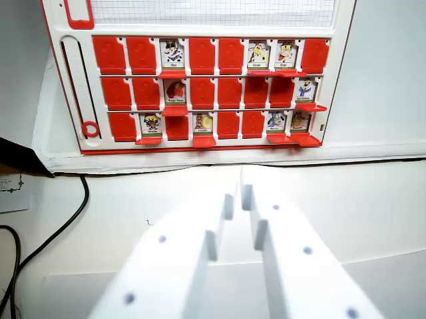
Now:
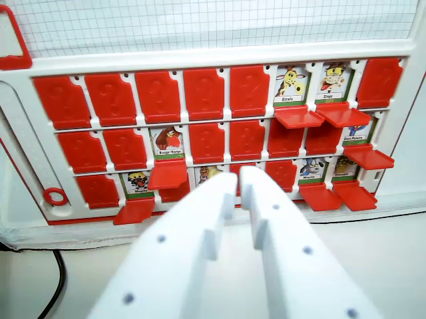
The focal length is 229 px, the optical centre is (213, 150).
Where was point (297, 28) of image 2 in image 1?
[260, 16]
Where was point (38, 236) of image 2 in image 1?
[70, 163]
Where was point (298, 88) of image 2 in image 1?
[263, 58]
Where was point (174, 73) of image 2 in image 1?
[183, 40]
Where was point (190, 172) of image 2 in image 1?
[189, 116]
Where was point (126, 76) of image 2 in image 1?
[152, 39]
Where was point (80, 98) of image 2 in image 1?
[121, 52]
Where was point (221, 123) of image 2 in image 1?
[213, 79]
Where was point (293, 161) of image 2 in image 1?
[262, 112]
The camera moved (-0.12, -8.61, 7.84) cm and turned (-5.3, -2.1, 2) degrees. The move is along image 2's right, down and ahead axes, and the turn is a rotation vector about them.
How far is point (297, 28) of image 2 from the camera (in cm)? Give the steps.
Same point in image 1: (260, 16)
Lens distortion: small
With the camera's turn undone = (260, 16) rotated by (5.3, 2.1, -2) degrees = (267, -17)
Parallax in y = -17 - 28 = -45 px
Pixels from centre = -17 - 150 = -167 px
Depth = (focal length * move down - pixels from centre * move ahead) / parallax = (229 * (-8.61) - (-167) * 7.84) / (-45) = (-1971.69 - (-1309.28)) / (-45) = -662.41 / (-45) = 14.7 cm
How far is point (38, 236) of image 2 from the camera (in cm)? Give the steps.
Same point in image 1: (70, 163)
Lens distortion: small
With the camera's turn undone = (70, 163) rotated by (5.3, 2.1, -2) degrees = (82, 146)
Parallax in y = 146 - 236 = -90 px
Pixels from centre = 146 - 150 = -4 px
Depth = (focal length * move down - pixels from centre * move ahead) / parallax = (229 * (-8.61) - (-4) * 7.84) / (-90) = (-1971.69 - (-31.36)) / (-90) = -1940.33 / (-90) = 21.6 cm
